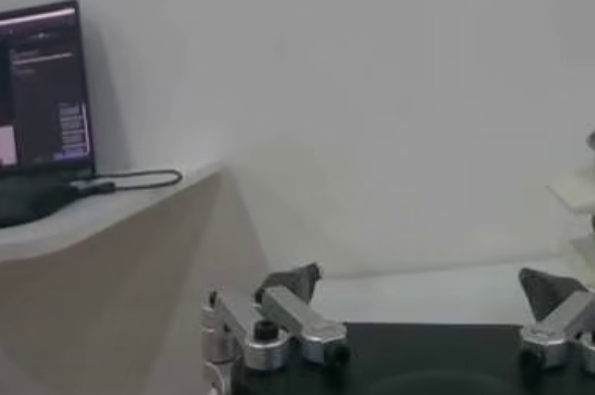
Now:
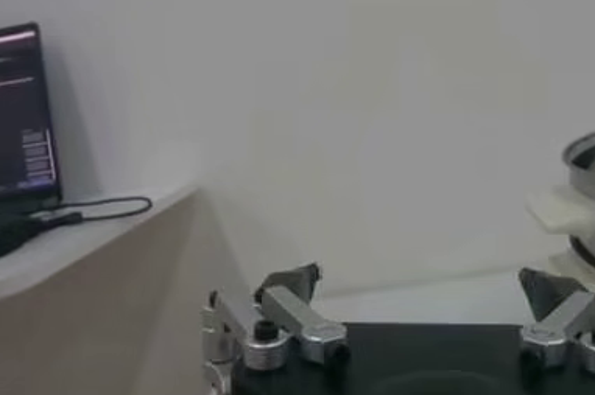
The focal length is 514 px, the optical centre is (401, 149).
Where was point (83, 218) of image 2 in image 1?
[116, 187]
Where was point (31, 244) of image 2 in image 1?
[69, 209]
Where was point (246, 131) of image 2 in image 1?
[274, 112]
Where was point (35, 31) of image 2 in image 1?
[75, 8]
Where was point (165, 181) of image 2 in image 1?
[193, 156]
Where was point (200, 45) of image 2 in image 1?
[232, 26]
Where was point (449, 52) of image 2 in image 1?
[476, 39]
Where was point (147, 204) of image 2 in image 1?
[177, 177]
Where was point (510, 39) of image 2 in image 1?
[538, 29]
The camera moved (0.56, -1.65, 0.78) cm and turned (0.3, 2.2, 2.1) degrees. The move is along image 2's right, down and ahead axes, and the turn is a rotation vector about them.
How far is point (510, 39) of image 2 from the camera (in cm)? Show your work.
Same point in image 1: (538, 29)
Lens distortion: small
With the camera's turn undone = (538, 29) rotated by (-0.3, -2.2, -2.1) degrees = (513, 28)
Shift in y = 28 - 39 = -11 px
Pixels from centre = 28 - 149 = -121 px
Depth = (focal length * move down - pixels from centre * move ahead) / shift = (514 * (-1.65) - (-121) * 0.78) / (-11) = (-848.1 - (-94.38)) / (-11) = -753.72 / (-11) = 68.5 cm
